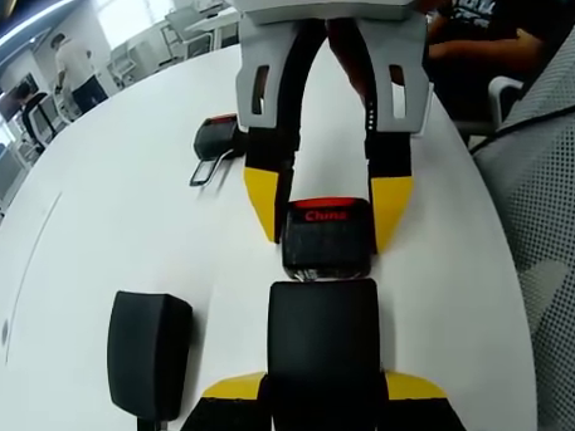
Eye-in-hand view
In this photo, does pixel x=146, y=272 lie less than 82 millimeters from the point the shot was taken from?
[A] No [B] Yes
A
In terms of depth, which comes first from the camera: pixel x=269, y=346 or pixel x=527, y=283?
[A] pixel x=527, y=283 [B] pixel x=269, y=346
B
Where along the depth axis is pixel x=477, y=323, counting from the camera?
[A] 107 millimeters [B] 55 millimeters [C] 405 millimeters [D] 208 millimeters
A
So which is further, pixel x=453, y=305 or pixel x=350, y=152?
[A] pixel x=453, y=305 [B] pixel x=350, y=152
B
Depth of pixel x=412, y=93 from the viewer?
[A] 50 millimeters [B] 35 millimeters [C] 73 millimeters [D] 105 millimeters
D
Let me check the distance from pixel x=350, y=152 to pixel x=412, y=93.
[A] 49 millimeters [B] 95 millimeters
B
Distance of pixel x=527, y=283 relative to pixel x=269, y=346?
[A] 98 millimeters [B] 178 millimeters
B
